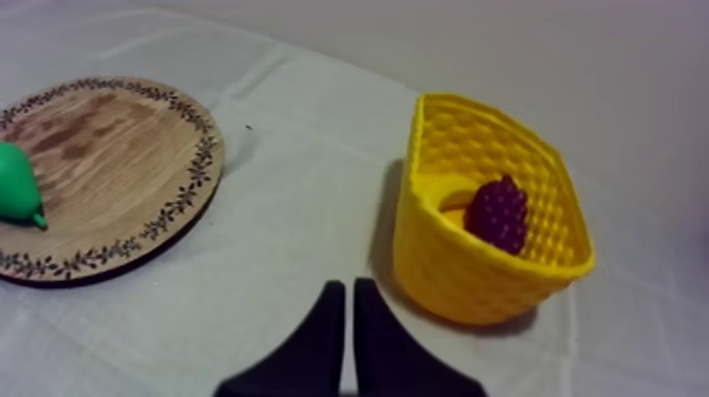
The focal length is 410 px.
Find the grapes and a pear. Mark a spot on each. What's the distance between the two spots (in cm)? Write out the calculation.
Grapes: at (498, 213), depth ≈ 39.1 cm
Pear: at (18, 187), depth ≈ 24.4 cm
Offset across the image ≈ 41.3 cm
Depth offset = 39.1 − 24.4 = 14.7 cm
Distance = √(offset across the image² + depth offset²) = √(41.3² + 14.7²) = 43.8 cm
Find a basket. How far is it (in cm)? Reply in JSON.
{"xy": [465, 276], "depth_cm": 29.6}
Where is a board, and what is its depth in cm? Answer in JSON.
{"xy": [104, 148], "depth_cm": 35.3}
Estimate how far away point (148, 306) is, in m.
0.263
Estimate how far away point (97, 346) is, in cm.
22.6
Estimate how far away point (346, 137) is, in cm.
48.3
